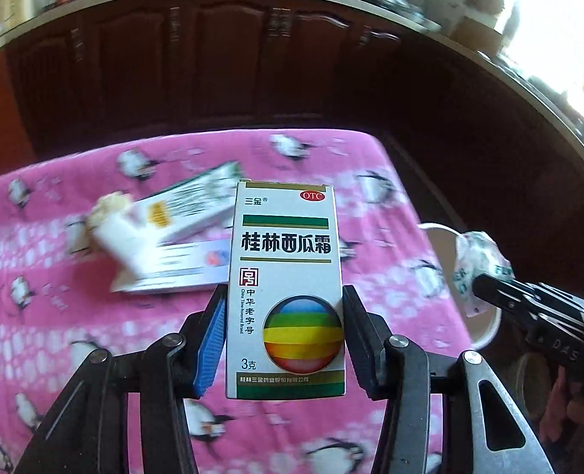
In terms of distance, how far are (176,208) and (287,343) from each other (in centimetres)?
18.9

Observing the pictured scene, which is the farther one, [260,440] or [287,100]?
[287,100]

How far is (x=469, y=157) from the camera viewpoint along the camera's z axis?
3.337 feet

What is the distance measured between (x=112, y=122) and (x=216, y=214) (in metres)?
1.064

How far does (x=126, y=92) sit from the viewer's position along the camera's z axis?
0.804 metres

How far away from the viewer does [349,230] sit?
0.315 metres

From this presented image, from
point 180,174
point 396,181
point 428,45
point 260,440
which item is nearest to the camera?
point 260,440

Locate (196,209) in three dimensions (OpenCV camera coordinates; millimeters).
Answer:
(-93, -27, 245)

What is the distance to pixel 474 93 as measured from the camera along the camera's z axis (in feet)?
2.843

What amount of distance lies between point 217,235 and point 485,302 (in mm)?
263

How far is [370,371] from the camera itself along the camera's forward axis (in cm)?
7.1

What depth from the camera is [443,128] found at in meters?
1.119

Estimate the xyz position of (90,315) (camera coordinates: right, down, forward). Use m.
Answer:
(-0.198, 0.080, 0.193)

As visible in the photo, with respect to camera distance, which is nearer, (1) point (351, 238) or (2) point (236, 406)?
(2) point (236, 406)

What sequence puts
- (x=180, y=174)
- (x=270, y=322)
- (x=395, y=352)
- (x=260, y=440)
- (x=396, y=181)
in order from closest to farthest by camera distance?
1. (x=395, y=352)
2. (x=270, y=322)
3. (x=260, y=440)
4. (x=180, y=174)
5. (x=396, y=181)

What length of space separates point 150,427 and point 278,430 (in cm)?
18.1

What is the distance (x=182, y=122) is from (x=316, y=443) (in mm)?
1244

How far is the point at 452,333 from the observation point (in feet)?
0.826

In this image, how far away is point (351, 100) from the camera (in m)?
1.286

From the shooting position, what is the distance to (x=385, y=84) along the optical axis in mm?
1241

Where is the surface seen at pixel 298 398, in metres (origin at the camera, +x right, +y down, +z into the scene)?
(0.003, 0.067, 0.094)

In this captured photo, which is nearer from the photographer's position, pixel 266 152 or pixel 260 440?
pixel 260 440

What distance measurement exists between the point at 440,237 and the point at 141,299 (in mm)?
547
